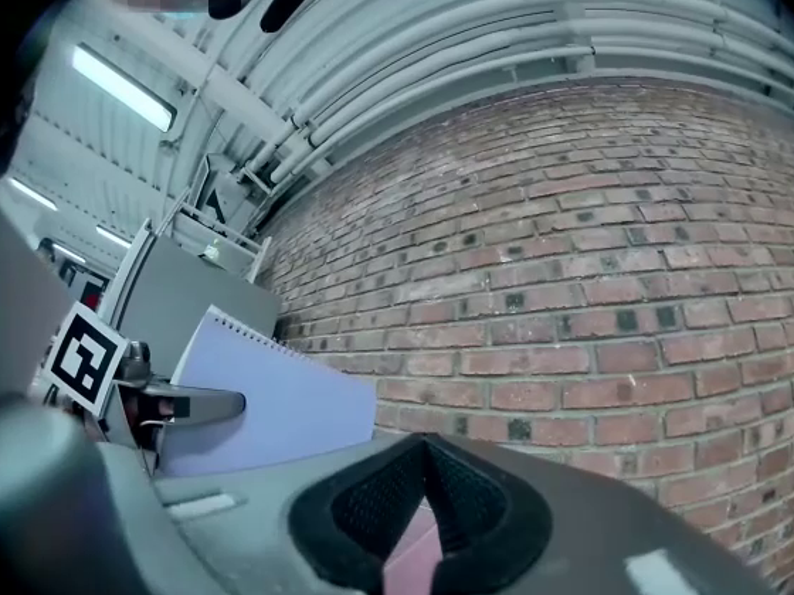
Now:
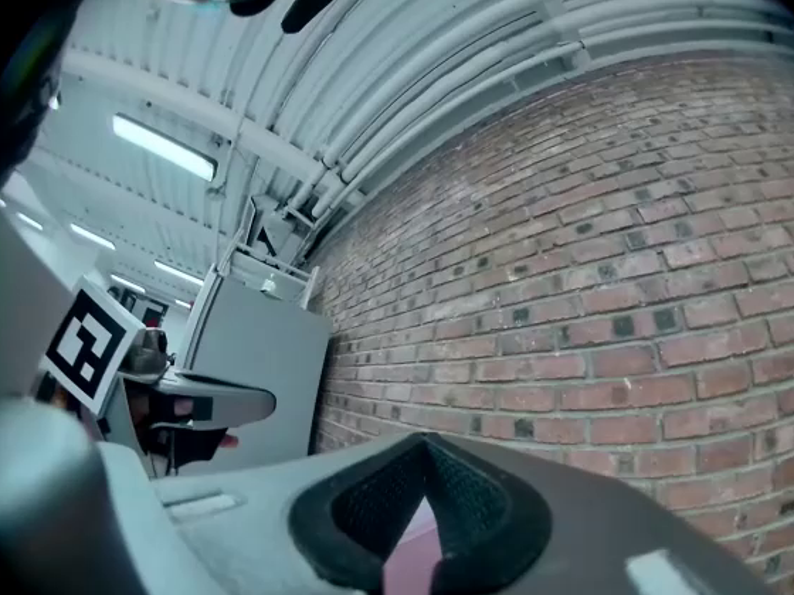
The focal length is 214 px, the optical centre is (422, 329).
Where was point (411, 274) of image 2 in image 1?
[381, 247]
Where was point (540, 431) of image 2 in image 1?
[539, 432]
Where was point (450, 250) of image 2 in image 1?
[430, 223]
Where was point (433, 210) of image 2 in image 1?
[411, 181]
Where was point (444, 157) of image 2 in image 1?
[428, 131]
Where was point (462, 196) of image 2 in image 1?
[447, 169]
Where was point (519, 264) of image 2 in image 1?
[513, 245]
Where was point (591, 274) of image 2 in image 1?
[593, 263]
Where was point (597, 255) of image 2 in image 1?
[599, 245]
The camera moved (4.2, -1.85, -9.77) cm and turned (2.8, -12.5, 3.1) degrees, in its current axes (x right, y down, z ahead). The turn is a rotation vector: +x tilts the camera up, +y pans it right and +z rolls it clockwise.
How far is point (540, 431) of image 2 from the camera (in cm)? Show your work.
Match in image 1: (539, 432)
Lens distortion: too large to triangulate
Estimated depth ≈ 34.7 cm
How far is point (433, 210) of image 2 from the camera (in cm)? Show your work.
Match in image 1: (411, 181)
Lens distortion: too large to triangulate
Estimated depth ≈ 81.1 cm
